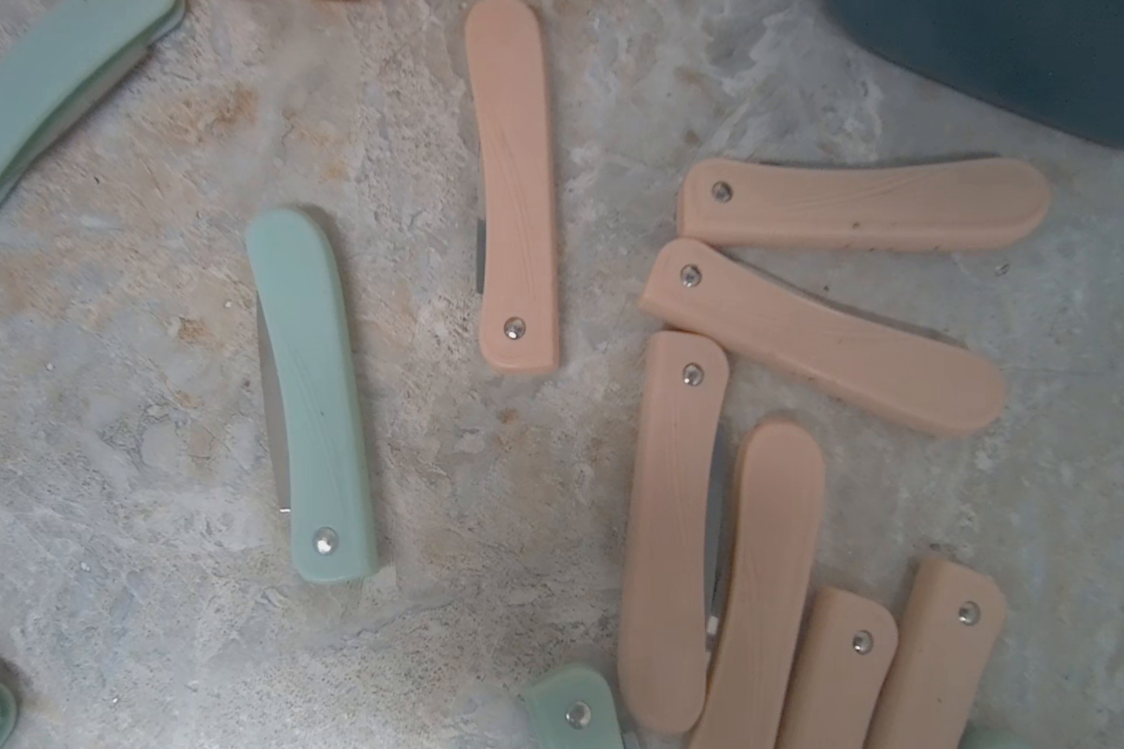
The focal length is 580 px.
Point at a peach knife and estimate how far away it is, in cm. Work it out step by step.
Location: (960, 205)
Opposite edges: (679, 205), (1049, 204)
Apparent size = √((1049 - 679)² + (205 - 204)²) = 370 px
Actual size ≈ 10.1 cm
Depth = focal length × actual size / apparent size = 580 × 10.1 / 370 = 15.8 cm
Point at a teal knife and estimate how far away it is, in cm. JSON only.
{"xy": [100, 29], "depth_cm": 17.1}
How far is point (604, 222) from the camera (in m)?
0.17
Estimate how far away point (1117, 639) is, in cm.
16.3
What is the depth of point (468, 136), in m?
0.18
